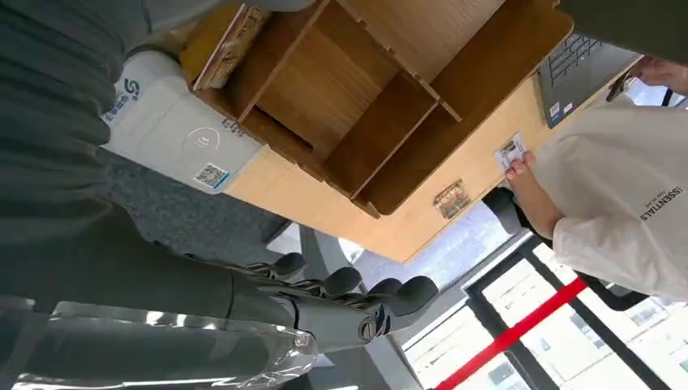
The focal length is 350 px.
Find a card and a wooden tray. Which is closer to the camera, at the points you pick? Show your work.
Card: at (509, 150), depth ≈ 57.8 cm
Wooden tray: at (341, 105), depth ≈ 28.7 cm
Compare the depths: 28.7 < 57.8
Answer: wooden tray
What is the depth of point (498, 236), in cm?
311.3
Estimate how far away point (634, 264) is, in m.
0.765
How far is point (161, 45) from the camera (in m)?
0.248
